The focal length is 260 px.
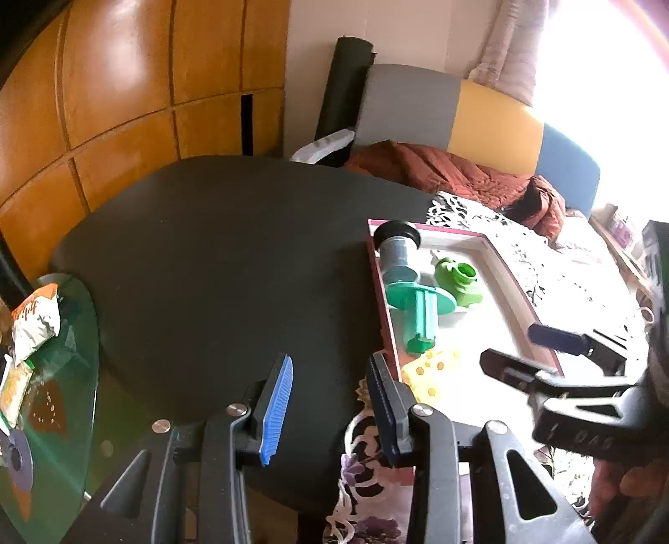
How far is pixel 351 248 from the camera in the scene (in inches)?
12.94

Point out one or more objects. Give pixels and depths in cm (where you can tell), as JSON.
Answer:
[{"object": "teal flanged spool", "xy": [420, 312], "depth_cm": 21.2}, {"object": "black cap", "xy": [397, 231], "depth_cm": 27.4}, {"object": "glass side table", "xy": [70, 376]}, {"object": "dark round table", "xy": [230, 250], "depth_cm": 31.0}, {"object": "rust blanket", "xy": [452, 171], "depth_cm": 68.6}, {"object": "pink-rimmed white tray", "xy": [472, 334], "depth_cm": 24.0}]

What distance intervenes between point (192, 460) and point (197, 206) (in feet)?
1.416

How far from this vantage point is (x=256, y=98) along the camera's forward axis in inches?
36.01

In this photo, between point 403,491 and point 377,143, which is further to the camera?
point 377,143

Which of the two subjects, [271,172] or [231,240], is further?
[271,172]

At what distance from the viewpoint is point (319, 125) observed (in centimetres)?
103.1

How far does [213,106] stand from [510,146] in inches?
45.77

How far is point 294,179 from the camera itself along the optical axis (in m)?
0.475

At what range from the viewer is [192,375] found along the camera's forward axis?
19.5 cm

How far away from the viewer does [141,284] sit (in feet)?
0.859

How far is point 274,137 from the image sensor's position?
1192mm

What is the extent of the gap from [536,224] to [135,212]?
1022 millimetres

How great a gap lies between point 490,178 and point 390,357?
32.43 inches

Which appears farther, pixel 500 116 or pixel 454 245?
pixel 500 116

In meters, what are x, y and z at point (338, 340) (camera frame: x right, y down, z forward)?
(0.009, 0.045, 0.233)

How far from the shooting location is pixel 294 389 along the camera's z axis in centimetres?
19.8

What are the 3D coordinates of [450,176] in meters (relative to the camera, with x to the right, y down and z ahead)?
(0.370, -0.352, 0.664)
